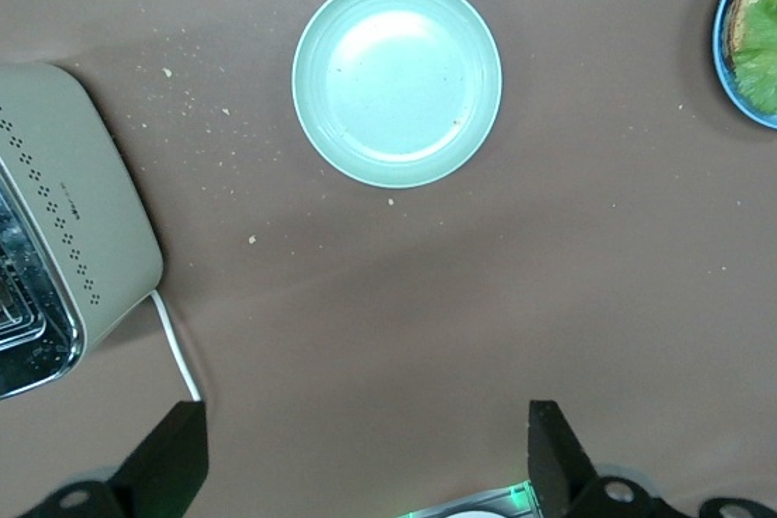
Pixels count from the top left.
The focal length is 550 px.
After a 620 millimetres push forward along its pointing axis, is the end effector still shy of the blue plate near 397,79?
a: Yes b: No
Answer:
b
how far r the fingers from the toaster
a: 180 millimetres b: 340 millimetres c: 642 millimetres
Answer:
b
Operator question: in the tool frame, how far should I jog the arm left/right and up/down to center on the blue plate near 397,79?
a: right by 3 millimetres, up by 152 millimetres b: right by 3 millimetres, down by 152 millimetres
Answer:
a
